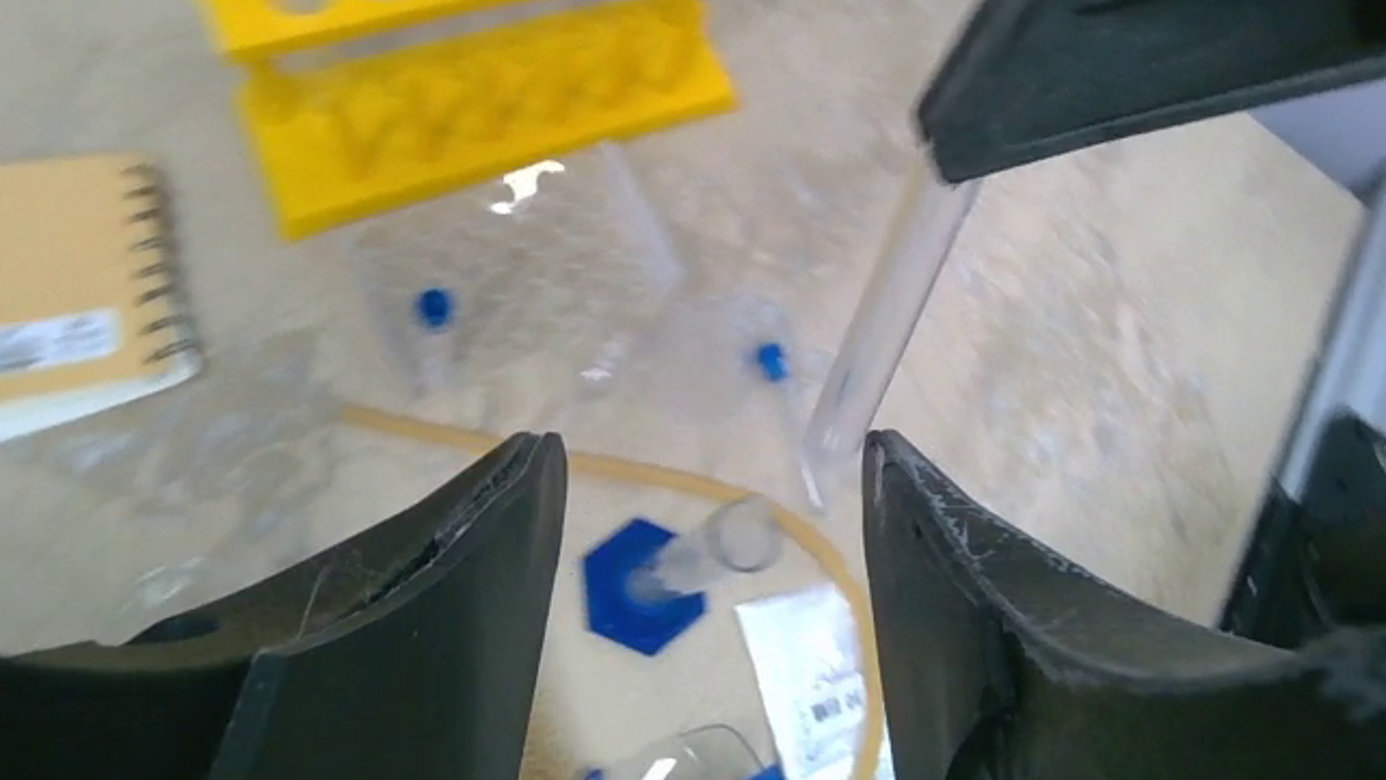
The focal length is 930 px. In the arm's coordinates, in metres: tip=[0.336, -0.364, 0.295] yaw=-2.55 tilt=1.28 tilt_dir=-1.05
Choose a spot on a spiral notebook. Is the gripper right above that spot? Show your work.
Spiral notebook: pixel (61, 340)
Where the gripper would land: (569, 626)
Offset right in the image ≈ -0.209 m
Offset up in the image ≈ 0.097 m
Image right, in the arm's axes = (cos(yaw), sin(yaw)) = (cos(-2.55), sin(-2.55)) = (-0.830, -0.558)
Image up, in the arm's axes = (-sin(yaw), cos(yaw)) = (0.558, -0.830)
Move = offset right × image right + offset up × image up = -0.209 × (-0.830, -0.558) + 0.097 × (0.558, -0.830) = (0.228, 0.036) m
New position = tip + move = (0.336, -0.364) + (0.228, 0.036) = (0.564, -0.328) m
Length of the move = √(0.228² + 0.036²) = 0.231 m
Lined up (within 0.02 m)? 0.231 ≥ 0.02, so no
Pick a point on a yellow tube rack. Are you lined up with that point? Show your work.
Yellow tube rack: pixel (405, 124)
Where the gripper would land: (569, 626)
Offset right in the image ≈ -0.099 m
Offset up in the image ≈ 0.219 m
Image right, in the arm's axes = (cos(yaw), sin(yaw)) = (cos(-2.55), sin(-2.55)) = (-0.830, -0.558)
Image up, in the arm's axes = (-sin(yaw), cos(yaw)) = (0.558, -0.830)
Move = offset right × image right + offset up × image up = -0.099 × (-0.830, -0.558) + 0.219 × (0.558, -0.830) = (0.204, -0.127) m
New position = tip + move = (0.336, -0.364) + (0.204, -0.127) = (0.540, -0.491) m
Length of the move = √(0.204² + (-0.127)²) = 0.240 m
Lined up (within 0.02 m)? 0.240 ≥ 0.02, so no
